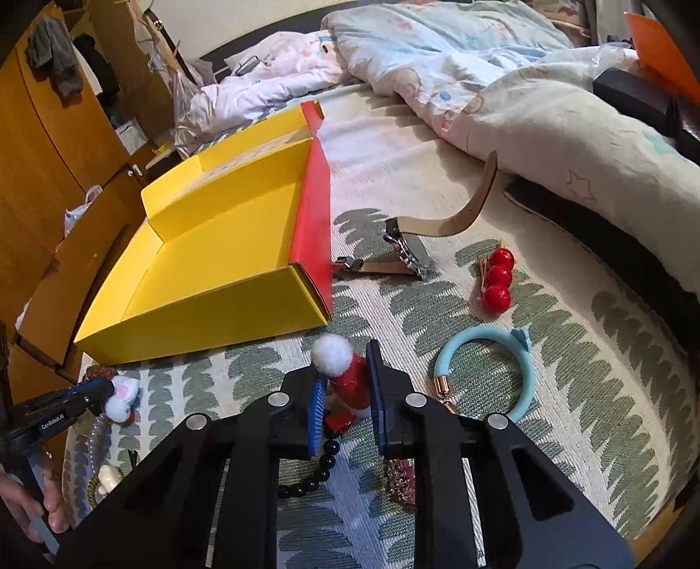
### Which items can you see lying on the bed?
There is an open box, a wristwatch, a clip with red balls, a light blue ring-shaped band, a string of black beads, some other small trinkets and a rumpled quilt.

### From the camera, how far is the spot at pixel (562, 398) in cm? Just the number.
10.7

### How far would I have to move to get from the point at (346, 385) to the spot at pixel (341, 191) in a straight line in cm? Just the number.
23.9

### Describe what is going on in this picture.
A dark gripper is closing around a small red item with a white pompom above a bed scattered with accessories, while a hand holds another gripper at the left.

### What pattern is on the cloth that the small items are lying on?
It has rows of green, jagged leaf-like shapes on a cream background.

